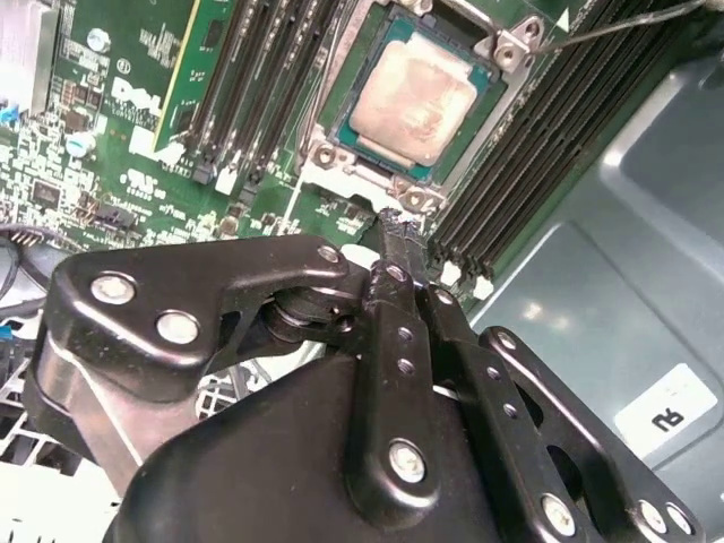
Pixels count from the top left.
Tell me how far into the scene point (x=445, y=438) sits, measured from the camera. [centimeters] 8.0 centimeters.
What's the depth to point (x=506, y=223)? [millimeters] 226 millimeters.
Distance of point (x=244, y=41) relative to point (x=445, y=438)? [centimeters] 16.3 centimeters.
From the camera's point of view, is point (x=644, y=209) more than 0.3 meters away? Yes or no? No.
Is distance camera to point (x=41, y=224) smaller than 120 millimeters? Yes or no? No.
